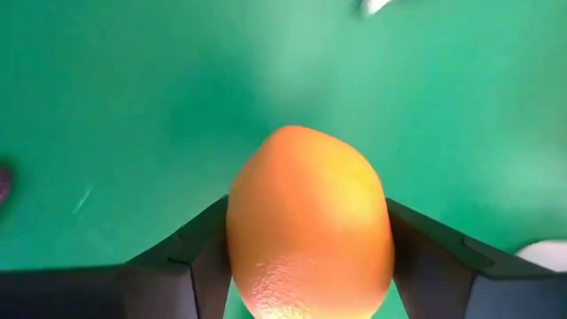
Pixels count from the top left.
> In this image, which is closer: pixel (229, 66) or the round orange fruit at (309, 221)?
The round orange fruit at (309, 221)
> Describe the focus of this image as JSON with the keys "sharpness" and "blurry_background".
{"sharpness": "soft", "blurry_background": true}
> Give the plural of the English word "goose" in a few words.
The plural is "geese".
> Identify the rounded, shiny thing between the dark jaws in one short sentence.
It looks like an orange-coloured fruit or a model of one.
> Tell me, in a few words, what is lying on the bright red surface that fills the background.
The background surface is green, not red.
